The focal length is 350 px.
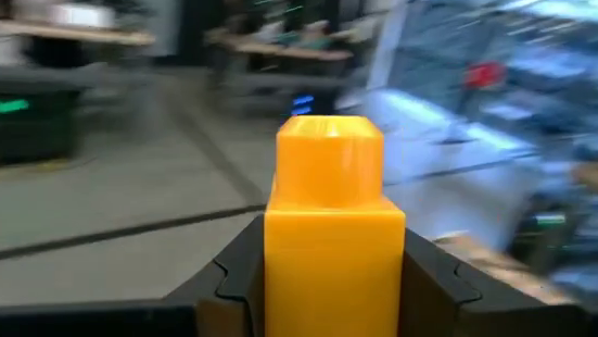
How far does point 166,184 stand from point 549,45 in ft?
13.698

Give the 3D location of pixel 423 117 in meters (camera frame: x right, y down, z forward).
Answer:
(1.700, -0.686, 4.789)

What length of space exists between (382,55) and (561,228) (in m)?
3.764

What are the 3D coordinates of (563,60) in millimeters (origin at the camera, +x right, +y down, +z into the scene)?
(2838, -1157, 3738)

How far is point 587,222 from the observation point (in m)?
2.213

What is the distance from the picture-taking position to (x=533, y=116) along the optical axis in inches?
156.69

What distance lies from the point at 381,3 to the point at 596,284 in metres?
3.973

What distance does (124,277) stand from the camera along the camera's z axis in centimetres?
161.4

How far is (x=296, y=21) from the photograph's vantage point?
388.5cm

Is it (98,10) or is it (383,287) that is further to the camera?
(98,10)

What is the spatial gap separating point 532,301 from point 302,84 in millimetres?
4104

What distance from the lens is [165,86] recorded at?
444.5 cm

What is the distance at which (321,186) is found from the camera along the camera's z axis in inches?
3.17

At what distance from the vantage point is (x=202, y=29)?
15.690ft

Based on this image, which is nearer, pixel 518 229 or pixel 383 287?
pixel 383 287

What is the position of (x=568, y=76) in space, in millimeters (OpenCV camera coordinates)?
(2867, -976, 3712)

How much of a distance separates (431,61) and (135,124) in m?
3.845

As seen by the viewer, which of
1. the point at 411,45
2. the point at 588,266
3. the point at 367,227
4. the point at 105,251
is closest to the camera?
the point at 367,227

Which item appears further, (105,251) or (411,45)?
(411,45)

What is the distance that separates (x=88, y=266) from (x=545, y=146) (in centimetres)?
446.4

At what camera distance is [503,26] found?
4143 millimetres

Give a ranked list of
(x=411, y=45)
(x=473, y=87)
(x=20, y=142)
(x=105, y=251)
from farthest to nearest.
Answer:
1. (x=411, y=45)
2. (x=473, y=87)
3. (x=20, y=142)
4. (x=105, y=251)

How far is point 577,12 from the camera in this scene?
142.97 inches
